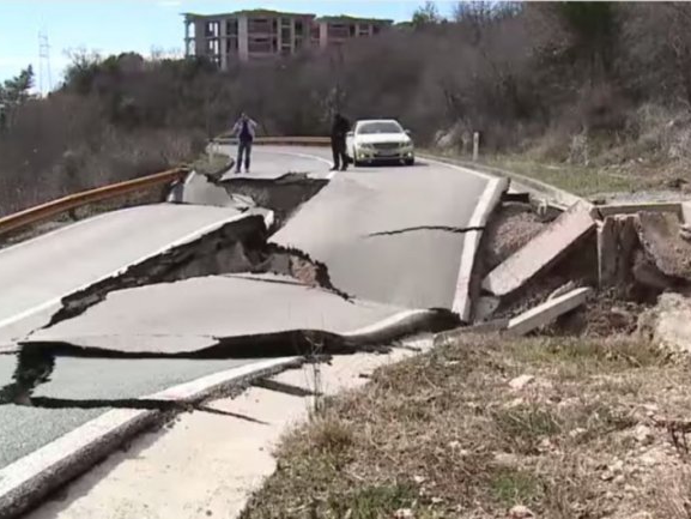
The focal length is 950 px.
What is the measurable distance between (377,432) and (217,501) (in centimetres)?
128

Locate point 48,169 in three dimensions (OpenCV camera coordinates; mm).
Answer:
(-10568, -3197, 33976)

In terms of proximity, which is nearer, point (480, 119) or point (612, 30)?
point (612, 30)

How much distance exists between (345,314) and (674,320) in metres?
4.26

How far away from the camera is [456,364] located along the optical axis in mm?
8214

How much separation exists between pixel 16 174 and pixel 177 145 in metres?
7.81

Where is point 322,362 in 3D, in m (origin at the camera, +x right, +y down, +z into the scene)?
(-0.22, 0.99, 9.12)

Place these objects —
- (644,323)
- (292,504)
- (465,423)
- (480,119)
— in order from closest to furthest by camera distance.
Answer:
(292,504) < (465,423) < (644,323) < (480,119)

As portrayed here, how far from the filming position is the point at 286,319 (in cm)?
1071

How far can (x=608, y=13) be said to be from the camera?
39378mm

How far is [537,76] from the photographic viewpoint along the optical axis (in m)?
43.9

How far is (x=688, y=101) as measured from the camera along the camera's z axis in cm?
3174

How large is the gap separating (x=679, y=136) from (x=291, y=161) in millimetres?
12805

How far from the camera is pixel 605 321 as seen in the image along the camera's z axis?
507 inches

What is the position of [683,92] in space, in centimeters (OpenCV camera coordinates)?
(1181, -582, 3286)

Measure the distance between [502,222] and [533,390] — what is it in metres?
9.53

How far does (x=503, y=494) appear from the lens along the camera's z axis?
16.1 ft

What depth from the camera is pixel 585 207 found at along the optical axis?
15.2m

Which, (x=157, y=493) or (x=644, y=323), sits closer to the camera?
(x=157, y=493)

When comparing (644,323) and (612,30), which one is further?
(612,30)

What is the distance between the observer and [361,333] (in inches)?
406

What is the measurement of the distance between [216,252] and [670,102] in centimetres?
2258

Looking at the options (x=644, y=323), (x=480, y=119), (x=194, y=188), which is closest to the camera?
(x=644, y=323)
